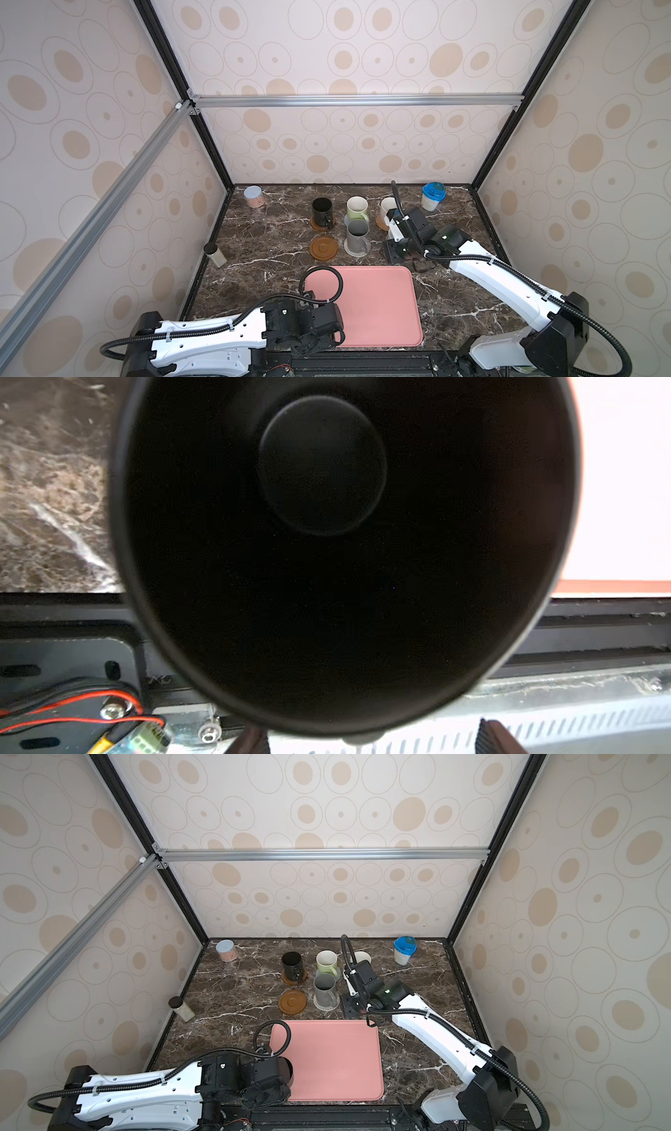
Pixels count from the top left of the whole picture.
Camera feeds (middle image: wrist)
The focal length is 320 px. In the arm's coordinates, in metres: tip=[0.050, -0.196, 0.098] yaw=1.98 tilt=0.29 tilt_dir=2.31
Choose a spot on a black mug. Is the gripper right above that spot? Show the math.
Black mug: at (323, 468)
Spot straight below the gripper: (325, 593)
Gap right in the image: about 0.000 m
Gap up in the image: about 0.063 m
Image right, in the arm's axes = (cos(yaw), sin(yaw)) = (cos(1.98), sin(1.98)) = (-0.398, 0.917)
Image up, in the arm's axes = (-sin(yaw), cos(yaw)) = (-0.917, -0.398)
Move = gap right * image right + gap up * image up = 0.000 * (-0.398, 0.917) + 0.063 * (-0.917, -0.398) = (-0.058, -0.025) m
New position = tip + move = (0.050, -0.196) + (-0.058, -0.025) = (-0.008, -0.221) m
Distance to move = sqrt((-0.058)^2 + (-0.025)^2) = 0.063 m
Lined up (within 0.02 m)? 0.063 >= 0.02, so no
